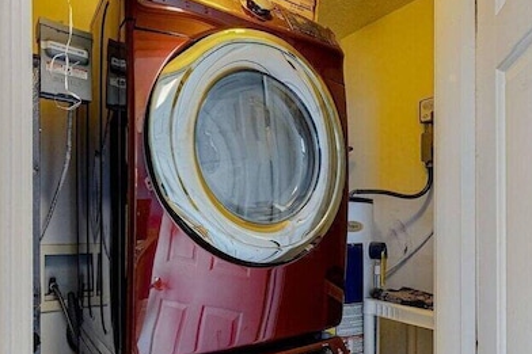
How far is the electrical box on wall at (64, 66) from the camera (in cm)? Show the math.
Edge pixels: (61, 23), (61, 101)
Actual size ≈ 20.1 cm
Size in pixels = 101 − 23 = 78 px
Focal length ≈ 400 px
Distance = focal length × actual size ÷ size in pixels = 400 × 20.1 ÷ 78 = 103.1 cm
